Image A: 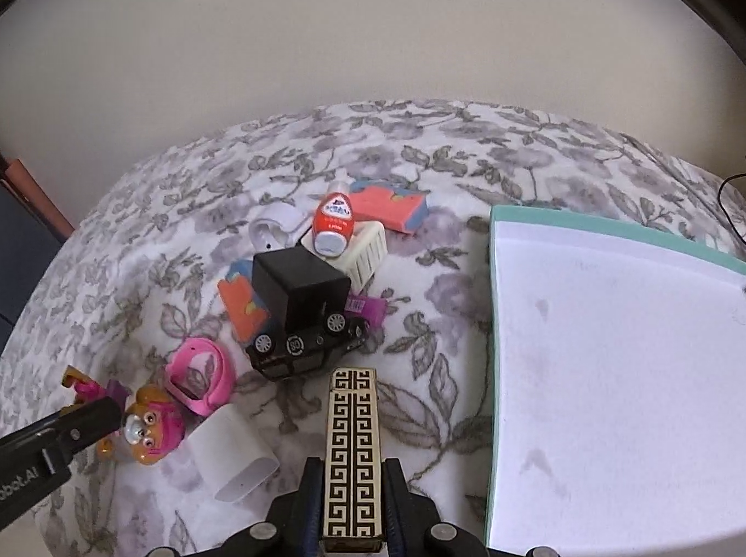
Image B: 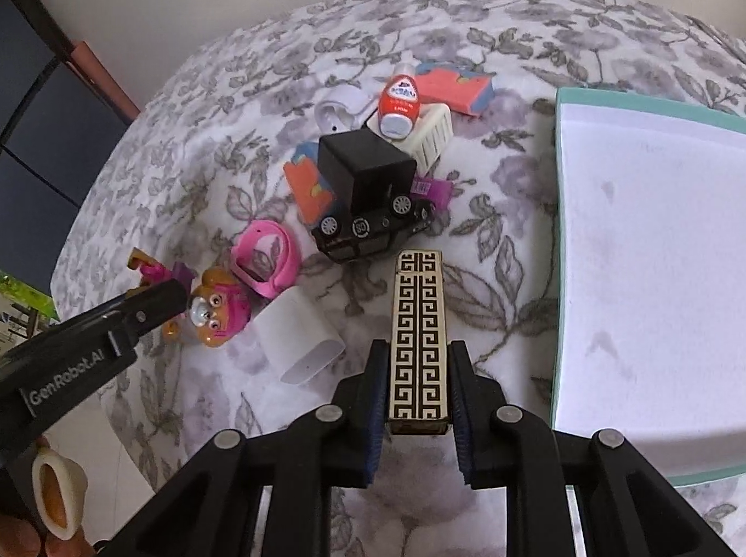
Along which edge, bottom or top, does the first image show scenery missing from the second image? top
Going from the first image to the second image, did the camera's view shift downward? yes
